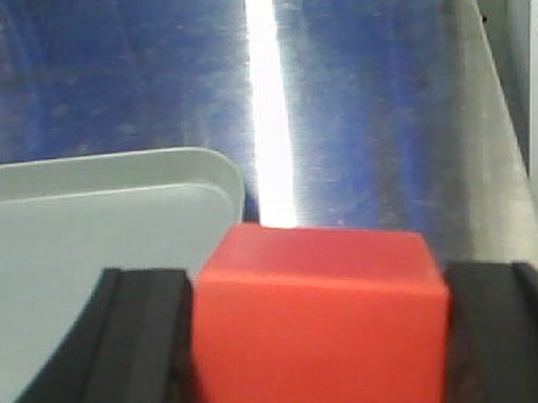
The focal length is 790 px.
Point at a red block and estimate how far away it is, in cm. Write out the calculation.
Location: (320, 324)
Edge pixels: (196, 368), (441, 375)
Size in the image = sqrt((441 - 196)^2 + (375 - 368)^2) = 245 px
True size: about 3.2 cm
Distance from the camera = focal length * true size / size in the image = 790 * 3.2 / 245 = 10.3 cm
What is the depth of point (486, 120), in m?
0.393
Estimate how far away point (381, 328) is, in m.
0.101
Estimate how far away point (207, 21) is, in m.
0.493
